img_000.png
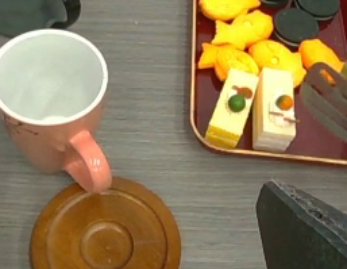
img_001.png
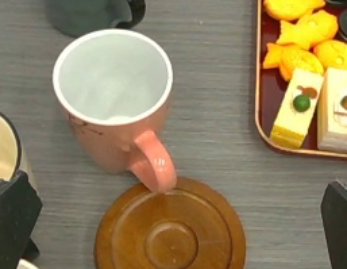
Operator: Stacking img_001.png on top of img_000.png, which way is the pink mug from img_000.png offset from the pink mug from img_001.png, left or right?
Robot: Left
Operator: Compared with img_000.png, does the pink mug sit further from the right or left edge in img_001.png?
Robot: Left
